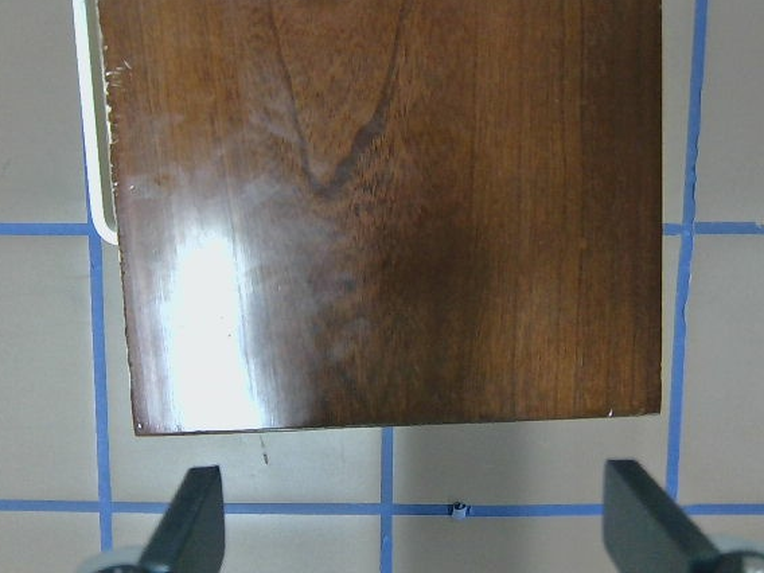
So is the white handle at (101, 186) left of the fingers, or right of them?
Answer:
Left.
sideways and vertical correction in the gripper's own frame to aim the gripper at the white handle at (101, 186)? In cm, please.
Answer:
16.0 cm left; 7.3 cm up.
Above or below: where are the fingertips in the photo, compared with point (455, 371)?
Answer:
Below.
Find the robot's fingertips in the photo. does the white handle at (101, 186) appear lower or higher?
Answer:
Higher.
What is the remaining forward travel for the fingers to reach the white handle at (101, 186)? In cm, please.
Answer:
Roughly 19.9 cm.
